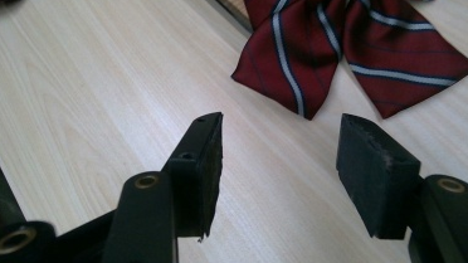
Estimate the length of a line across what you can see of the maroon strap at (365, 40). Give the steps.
True span ≈ 12.5 cm
Endpoints: (248, 40), (444, 40)
Apparent span = 444 − 248 = 196 px
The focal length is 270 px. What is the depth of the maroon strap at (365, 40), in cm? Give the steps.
Depth = focal length × true span ÷ apparent span = 270 × 12.5 ÷ 196 = 17.2 cm
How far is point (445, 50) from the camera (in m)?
0.170
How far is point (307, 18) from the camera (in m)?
0.167
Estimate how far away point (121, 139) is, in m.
0.215
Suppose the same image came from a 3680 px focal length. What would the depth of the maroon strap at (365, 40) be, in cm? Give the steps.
Depth = focal length × true span ÷ apparent span = 3680 × 12.5 ÷ 196 = 234.7 cm
